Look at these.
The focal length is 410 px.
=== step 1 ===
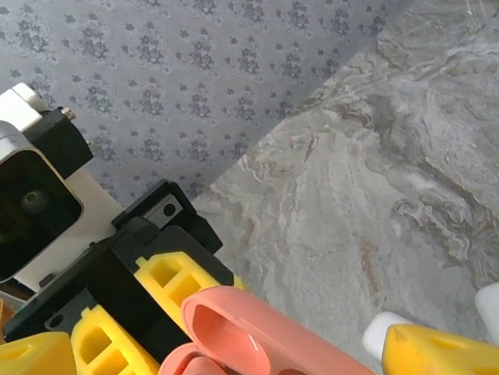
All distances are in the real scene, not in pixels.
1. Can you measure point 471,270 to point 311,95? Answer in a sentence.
The estimated distance from point 311,95 to point 471,270 is 41.6 centimetres.
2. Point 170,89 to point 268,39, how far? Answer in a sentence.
Measured point to point, point 170,89 and point 268,39 are 19.4 centimetres apart.
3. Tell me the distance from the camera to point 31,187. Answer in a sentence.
The distance from the camera to point 31,187 is 12.7 centimetres.
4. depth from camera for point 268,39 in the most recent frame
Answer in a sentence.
Point 268,39 in the most recent frame appears at a camera distance of 71.2 centimetres.
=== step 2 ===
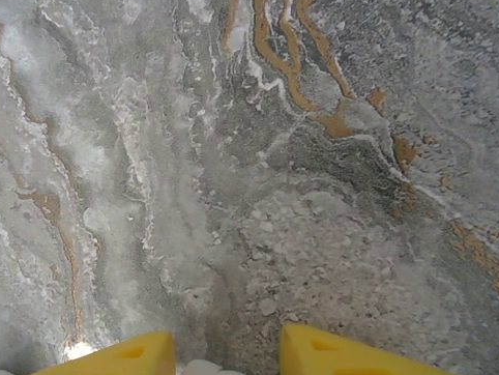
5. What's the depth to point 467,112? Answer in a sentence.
Point 467,112 lies at roughly 8.7 centimetres from the camera.
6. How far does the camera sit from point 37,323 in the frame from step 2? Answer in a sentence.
The distance between the lens and point 37,323 in the frame from step 2 is 11.0 centimetres.
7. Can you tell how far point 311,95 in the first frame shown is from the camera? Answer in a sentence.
The distance between the lens and point 311,95 in the first frame shown is 71.2 centimetres.
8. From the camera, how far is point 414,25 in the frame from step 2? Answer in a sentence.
Point 414,25 in the frame from step 2 has a depth from the camera of 8.8 centimetres.
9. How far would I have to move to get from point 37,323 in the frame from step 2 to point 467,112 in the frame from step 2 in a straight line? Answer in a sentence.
The distance from point 37,323 in the frame from step 2 to point 467,112 in the frame from step 2 is 12.1 centimetres.
